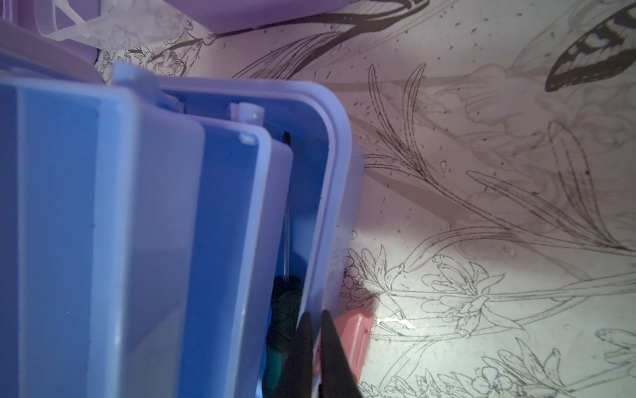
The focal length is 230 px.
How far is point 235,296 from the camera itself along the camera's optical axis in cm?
8.9

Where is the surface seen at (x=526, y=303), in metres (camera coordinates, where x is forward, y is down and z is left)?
(0.124, 0.052, -0.112)

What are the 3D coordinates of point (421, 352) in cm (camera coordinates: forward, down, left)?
(14.7, 9.1, -6.6)

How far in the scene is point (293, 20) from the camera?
0.169 metres

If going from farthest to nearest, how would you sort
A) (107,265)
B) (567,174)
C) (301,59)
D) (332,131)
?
(301,59)
(567,174)
(332,131)
(107,265)

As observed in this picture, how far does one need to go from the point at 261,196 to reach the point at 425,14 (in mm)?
142

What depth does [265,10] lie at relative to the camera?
0.158 meters

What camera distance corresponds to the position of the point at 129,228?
0.057 m

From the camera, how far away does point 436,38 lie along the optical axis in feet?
0.435

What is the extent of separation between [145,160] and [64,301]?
0.182 ft

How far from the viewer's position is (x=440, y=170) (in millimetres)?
136

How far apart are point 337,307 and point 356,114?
4.98 inches

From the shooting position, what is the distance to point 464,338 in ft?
0.450

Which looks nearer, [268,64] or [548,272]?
[548,272]

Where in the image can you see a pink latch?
(353,333)

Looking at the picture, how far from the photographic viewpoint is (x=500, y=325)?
0.426 ft

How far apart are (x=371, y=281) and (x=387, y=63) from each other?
13.3 centimetres

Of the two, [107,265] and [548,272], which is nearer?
[107,265]
